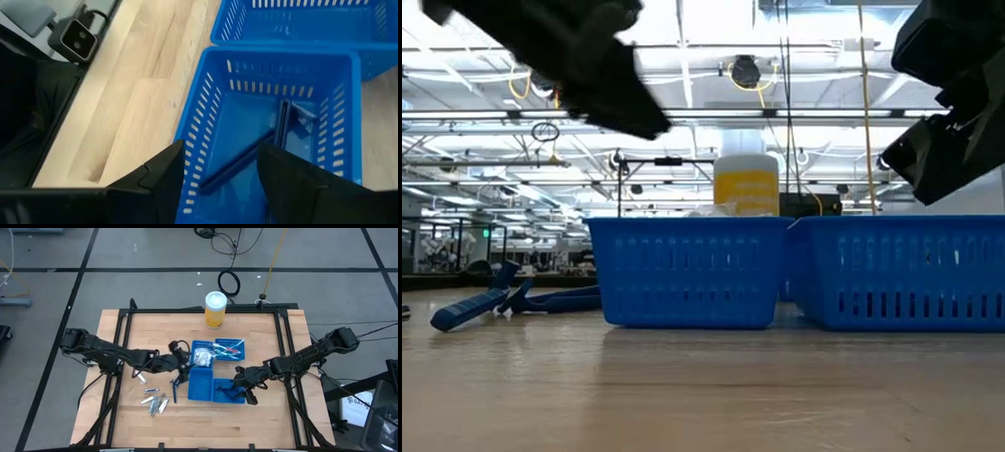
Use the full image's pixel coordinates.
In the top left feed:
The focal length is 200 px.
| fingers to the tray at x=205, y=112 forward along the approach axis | 6.2 cm |
